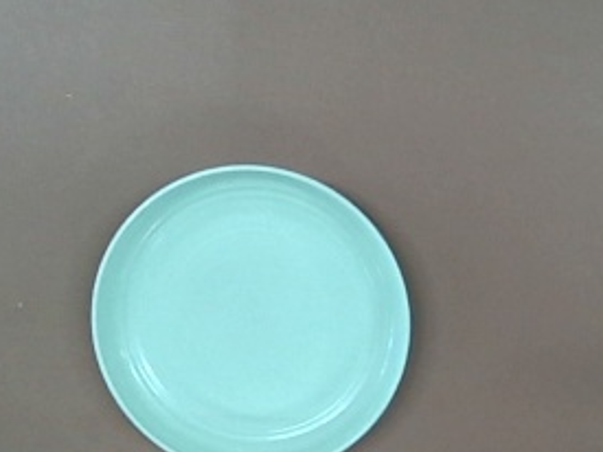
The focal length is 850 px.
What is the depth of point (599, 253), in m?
0.53
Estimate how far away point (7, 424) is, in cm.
57.5
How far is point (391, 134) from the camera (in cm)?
52.3
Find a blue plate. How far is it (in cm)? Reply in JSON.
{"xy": [248, 299], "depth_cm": 54.2}
